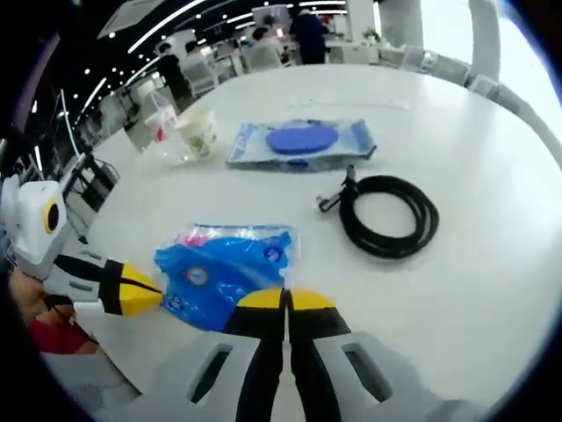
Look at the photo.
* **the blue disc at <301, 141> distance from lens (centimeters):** 26
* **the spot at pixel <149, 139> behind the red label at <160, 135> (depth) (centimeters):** 264
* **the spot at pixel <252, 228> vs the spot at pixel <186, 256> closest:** spot at pixel <186, 256>
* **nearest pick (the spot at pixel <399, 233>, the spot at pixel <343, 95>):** spot at pixel <399, 233>
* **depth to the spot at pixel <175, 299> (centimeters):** 14
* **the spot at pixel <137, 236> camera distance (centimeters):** 22
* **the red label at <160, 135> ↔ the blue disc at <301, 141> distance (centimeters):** 24
